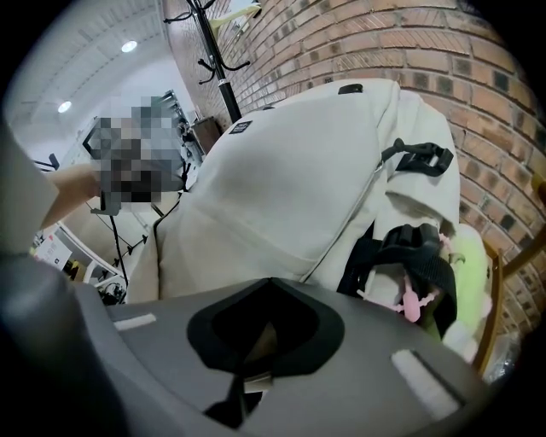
Tell me: the point at (194, 131) or the point at (223, 112), which is nearer the camera?
(1) the point at (194, 131) (2) the point at (223, 112)
2
Which is further into the scene, the point at (235, 113) or the point at (205, 150)?
(1) the point at (205, 150) (2) the point at (235, 113)
1
Tell me the distance from the camera to the point at (258, 118).
(1) 0.28 m (2) 0.16 m
2
Camera-to-point at (212, 128) range?
(1) 4.05 m (2) 8.32 m (3) 1.97 m (4) 0.96 m
3
Tell me the distance between the point at (205, 150) and the point at (223, 112).
(1) 0.10 m (2) 0.21 m (3) 0.43 m (4) 0.90 m
4
What is the true 3D distance from the point at (212, 128) to the point at (194, 131)?
(1) 0.31 m (2) 0.19 m (3) 0.52 m
1
